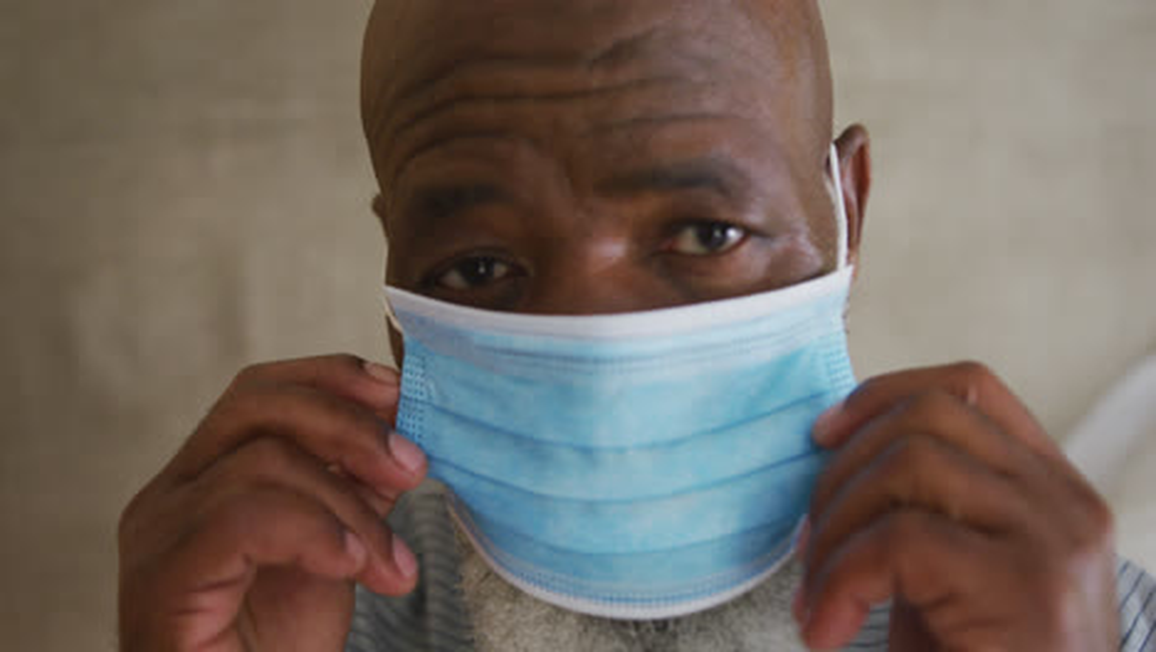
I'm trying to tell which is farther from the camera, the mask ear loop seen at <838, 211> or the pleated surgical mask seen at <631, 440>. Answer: the mask ear loop
